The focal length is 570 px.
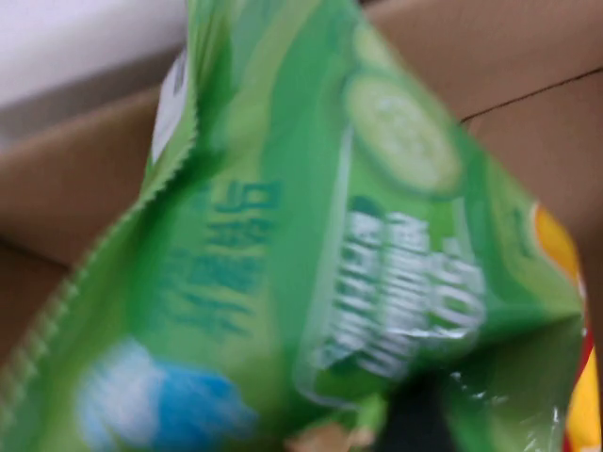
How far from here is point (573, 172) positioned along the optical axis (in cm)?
30.0

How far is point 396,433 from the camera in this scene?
7.6 cm

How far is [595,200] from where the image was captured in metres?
0.303

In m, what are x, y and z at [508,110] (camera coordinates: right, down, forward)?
(0.106, -0.062, 0.288)

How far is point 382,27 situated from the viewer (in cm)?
19.4

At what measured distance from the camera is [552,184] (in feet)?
0.984

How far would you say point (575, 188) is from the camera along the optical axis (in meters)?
0.300

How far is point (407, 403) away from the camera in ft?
0.274

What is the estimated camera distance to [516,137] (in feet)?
0.966
